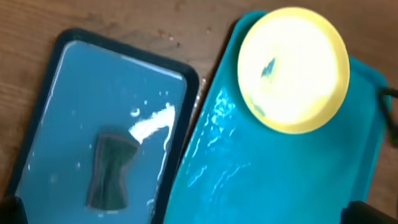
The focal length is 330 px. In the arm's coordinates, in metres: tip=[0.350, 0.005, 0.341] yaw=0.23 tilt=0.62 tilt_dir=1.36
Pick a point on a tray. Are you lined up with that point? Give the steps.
Tray: at (283, 209)
Going straight down, the gripper lands at: (106, 149)
Error right in the picture ≈ 0.261 m
Error up in the picture ≈ -0.091 m
Picture right, in the arm's axes = (cos(yaw), sin(yaw)) = (cos(0.23), sin(0.23)) = (0.974, 0.228)
Picture up, in the arm's axes = (-sin(yaw), cos(yaw)) = (-0.228, 0.974)
Move = error right · picture right + error up · picture up = 0.261 · (0.974, 0.228) + (-0.091) · (-0.228, 0.974) = (0.275, -0.029) m
Goal = tip + move = (0.350, 0.005) + (0.275, -0.029) = (0.625, -0.024) m
Length of the move = √(0.275² + (-0.029)²) = 0.277 m
Lined up (within 0.02 m)? 0.277 ≥ 0.02, so no
